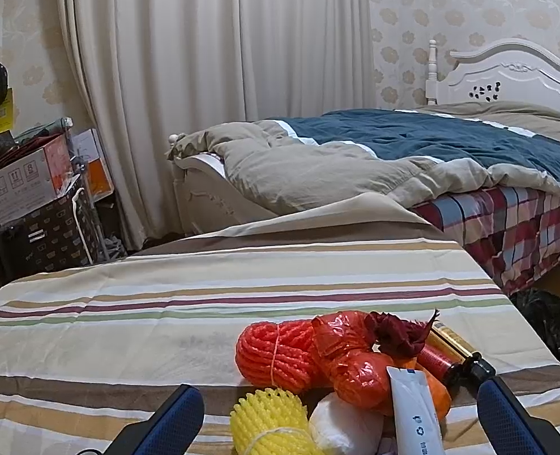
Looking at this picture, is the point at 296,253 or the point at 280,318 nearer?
the point at 280,318

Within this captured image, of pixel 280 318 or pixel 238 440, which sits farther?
pixel 280 318

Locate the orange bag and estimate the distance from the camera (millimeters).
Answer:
(357, 367), 178 millimeters

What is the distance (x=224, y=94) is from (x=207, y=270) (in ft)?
5.917

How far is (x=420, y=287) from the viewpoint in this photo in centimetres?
34.4

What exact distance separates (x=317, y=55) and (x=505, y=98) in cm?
130.4

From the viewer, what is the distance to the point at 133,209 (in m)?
1.912

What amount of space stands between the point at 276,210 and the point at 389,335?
0.487 m

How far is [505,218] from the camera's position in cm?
73.5

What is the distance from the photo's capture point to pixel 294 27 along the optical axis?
205.6cm

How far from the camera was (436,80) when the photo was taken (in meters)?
2.403

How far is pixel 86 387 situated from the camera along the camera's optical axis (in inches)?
10.28

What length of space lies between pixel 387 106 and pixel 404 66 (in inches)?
15.31

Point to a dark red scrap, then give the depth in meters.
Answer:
(397, 331), 0.194 meters

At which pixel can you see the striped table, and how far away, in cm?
(78, 339), 32.9 cm

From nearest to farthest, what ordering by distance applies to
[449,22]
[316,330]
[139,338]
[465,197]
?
[316,330] < [139,338] < [465,197] < [449,22]

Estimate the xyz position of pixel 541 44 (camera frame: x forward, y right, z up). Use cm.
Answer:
(155.6, 157.4, 130.5)

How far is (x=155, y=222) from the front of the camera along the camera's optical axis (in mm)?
2027

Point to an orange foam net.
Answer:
[268, 355]

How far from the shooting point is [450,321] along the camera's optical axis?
0.286 metres

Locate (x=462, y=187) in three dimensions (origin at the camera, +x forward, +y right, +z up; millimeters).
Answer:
(637, 364, 93)
